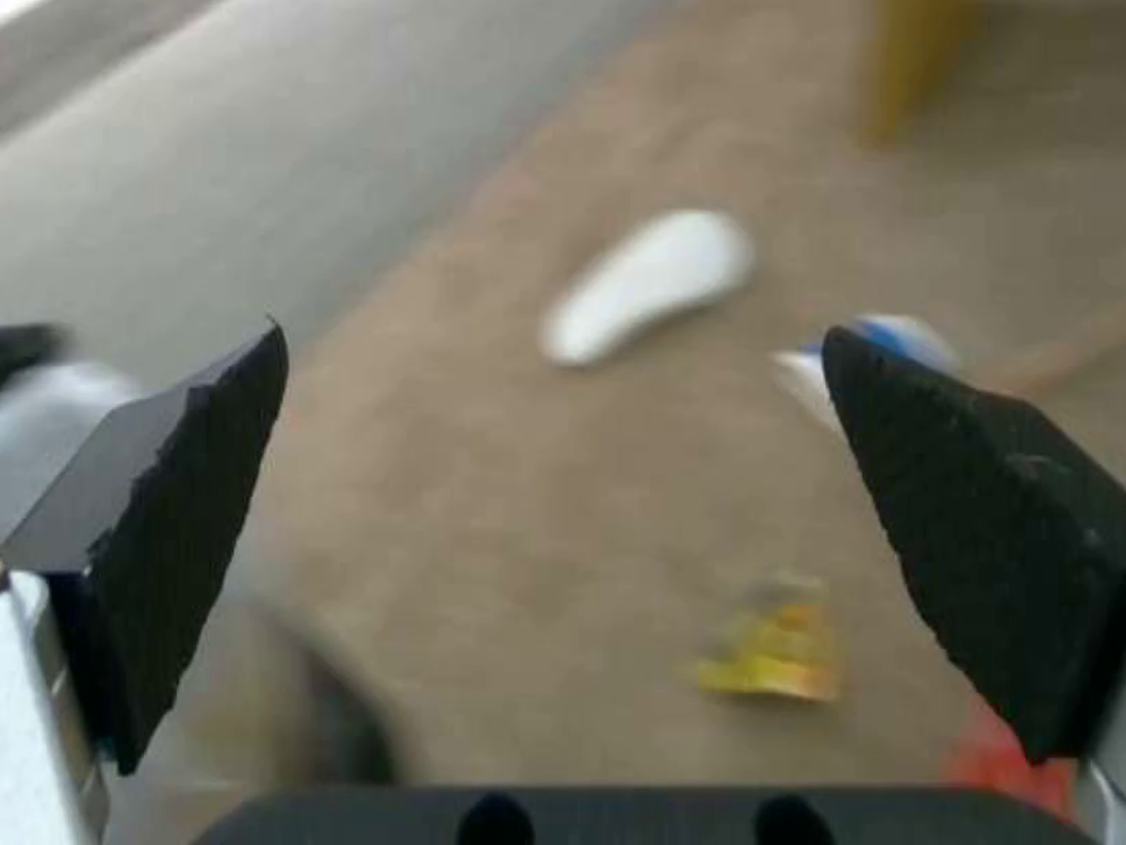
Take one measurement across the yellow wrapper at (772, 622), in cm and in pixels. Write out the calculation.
Real span ≈ 9.3 cm
Endpoints: (766, 695), (777, 577)
Apparent span = √((777 - 766)² + (695 - 577)²) = 119 px
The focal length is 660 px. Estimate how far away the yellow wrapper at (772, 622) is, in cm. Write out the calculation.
Distance from the camera = focal length · real span / apparent span = 660 · 9.3 / 119 = 51.6 cm
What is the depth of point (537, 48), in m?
1.459
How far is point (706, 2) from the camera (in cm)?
133.7
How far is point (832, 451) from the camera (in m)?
0.625
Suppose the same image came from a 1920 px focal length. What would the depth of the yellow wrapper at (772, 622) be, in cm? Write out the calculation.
Distance from the camera = focal length · real span / apparent span = 1920 · 9.3 / 119 = 150.1 cm
